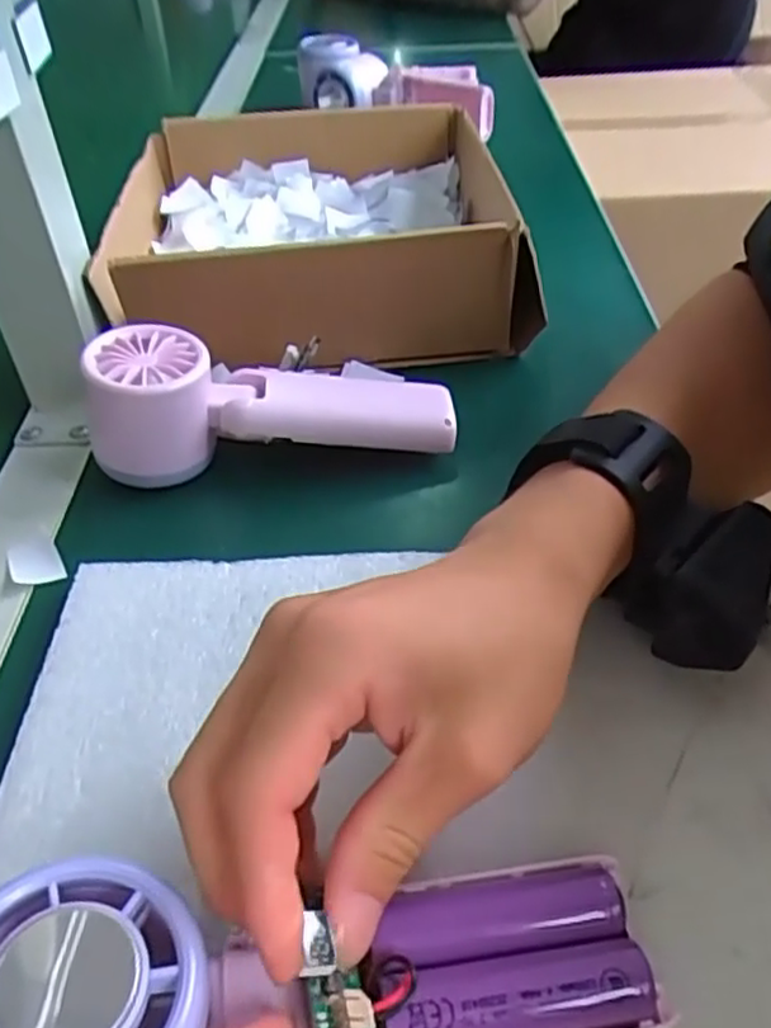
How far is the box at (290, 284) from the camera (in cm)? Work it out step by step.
Edge pixels: (88, 269), (539, 269)
True span ≈ 27.5 cm
Span in pixels = 539 - 88 = 451 px
Focal length ≈ 810 px
Depth = focal length * true span / span in pixels = 810 * 27.5 / 451 = 49.4 cm
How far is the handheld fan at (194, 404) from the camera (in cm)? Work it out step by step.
Edge pixels: (89, 438), (451, 395)
True span ≈ 16.7 cm
Span in pixels = sqrt((451 - 89)^2 + (438 - 395)^2) = 365 px
Depth = focal length * true span / span in pixels = 810 * 16.7 / 365 = 37.1 cm
